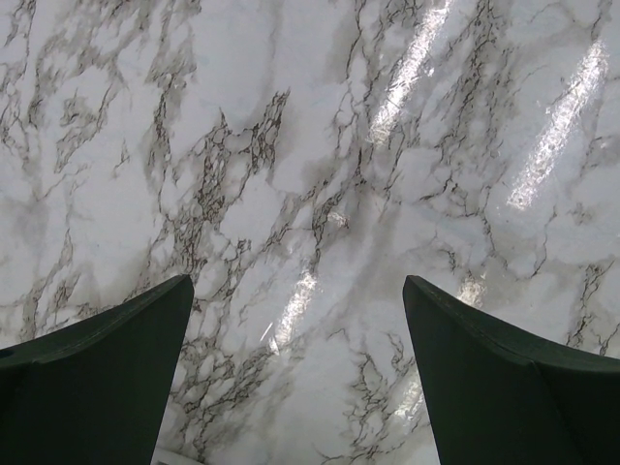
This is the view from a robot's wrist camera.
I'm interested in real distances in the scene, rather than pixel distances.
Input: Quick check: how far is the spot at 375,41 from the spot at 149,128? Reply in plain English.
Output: A string stretched from the spot at 375,41 to the spot at 149,128 would measure 19.7 centimetres.
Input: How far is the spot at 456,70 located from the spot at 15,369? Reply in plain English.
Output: Measured in 3D, the distance from the spot at 456,70 to the spot at 15,369 is 30.2 centimetres.
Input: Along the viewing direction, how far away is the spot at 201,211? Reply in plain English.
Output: The spot at 201,211 appears at a camera distance of 31.6 centimetres.
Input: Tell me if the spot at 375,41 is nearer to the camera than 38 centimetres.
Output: Yep.
